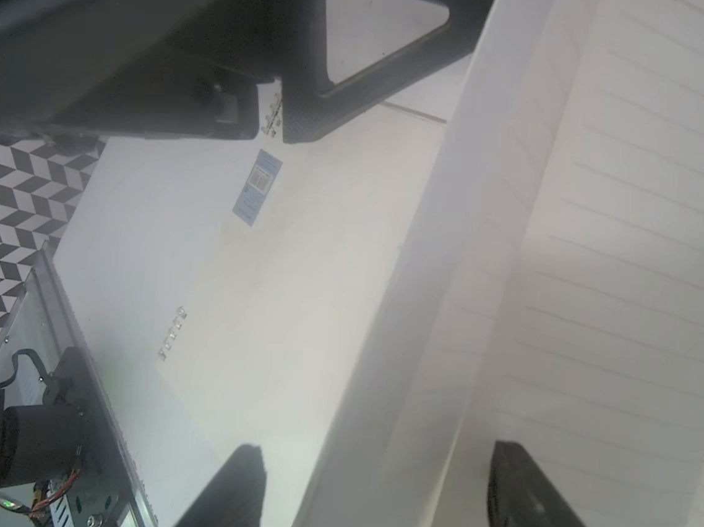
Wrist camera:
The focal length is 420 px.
How far would the fingers have to move in a straight line to touch the lined page at (634, 282)? Answer: 0.079 metres
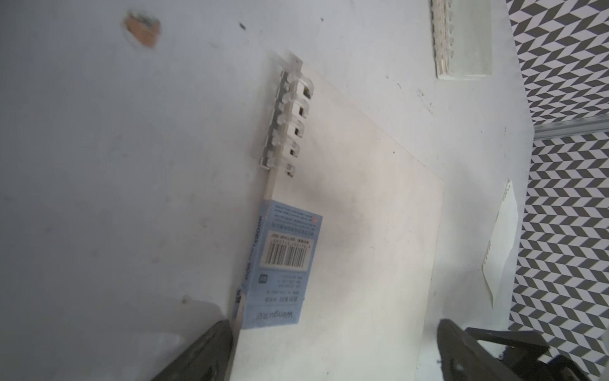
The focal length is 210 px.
How far would the fingers have to move in a straight line to touch the larger notebook at (333, 295)? Answer: 0.037 metres
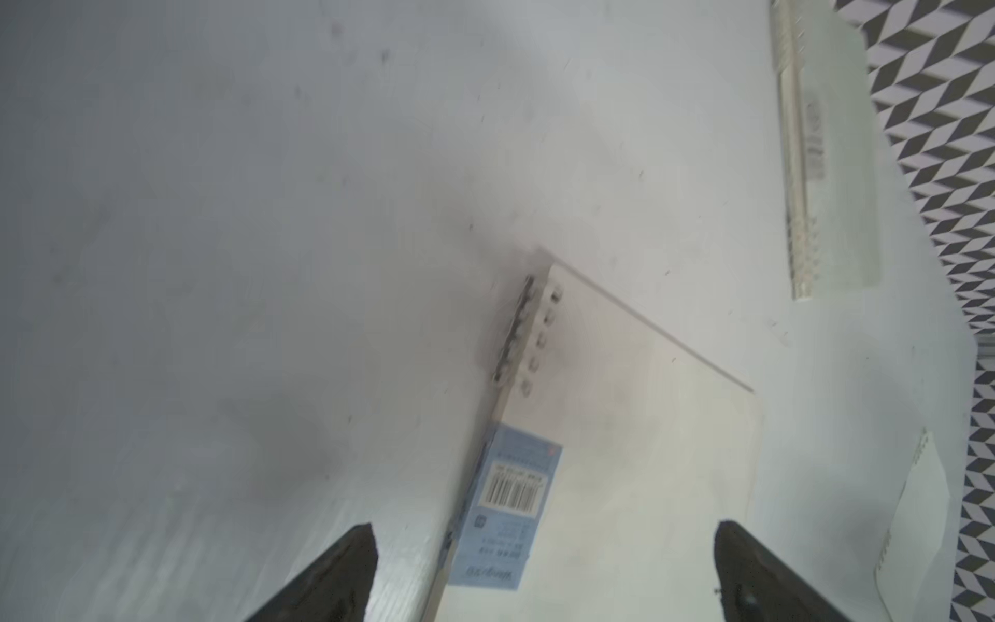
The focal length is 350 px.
How far would the fingers have to move in a straight line to touch the larger notebook at (620, 456)? Answer: 0.097 metres
